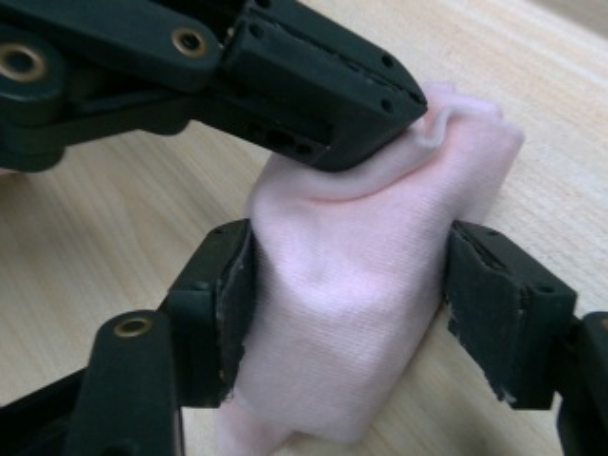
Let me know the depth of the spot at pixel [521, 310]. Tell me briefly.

About 6.1 cm.

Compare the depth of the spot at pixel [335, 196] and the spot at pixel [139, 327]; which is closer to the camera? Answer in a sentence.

It looks like the spot at pixel [139, 327] is nearer.

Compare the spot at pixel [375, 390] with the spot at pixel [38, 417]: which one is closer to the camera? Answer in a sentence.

That's the spot at pixel [38, 417].

